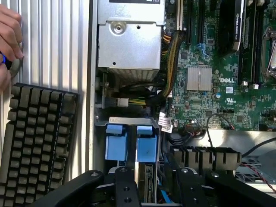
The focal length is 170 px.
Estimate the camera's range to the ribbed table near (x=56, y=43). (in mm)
roughly 342 mm
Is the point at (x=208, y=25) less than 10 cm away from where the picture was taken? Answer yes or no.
no
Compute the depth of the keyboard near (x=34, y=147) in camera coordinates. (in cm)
roughly 31.7 cm
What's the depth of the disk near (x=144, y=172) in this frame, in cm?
roughly 19.2 cm
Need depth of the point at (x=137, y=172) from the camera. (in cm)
roughly 19.2 cm
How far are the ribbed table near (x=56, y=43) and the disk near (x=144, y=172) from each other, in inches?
roughly 12.1 in
